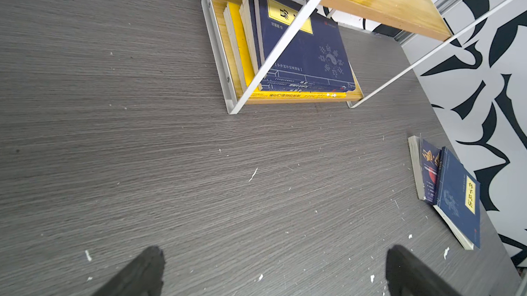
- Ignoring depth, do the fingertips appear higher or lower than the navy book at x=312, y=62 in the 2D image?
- lower
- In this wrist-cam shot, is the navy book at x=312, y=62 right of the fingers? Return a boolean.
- true
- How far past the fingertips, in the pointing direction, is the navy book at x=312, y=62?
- 31.0 cm
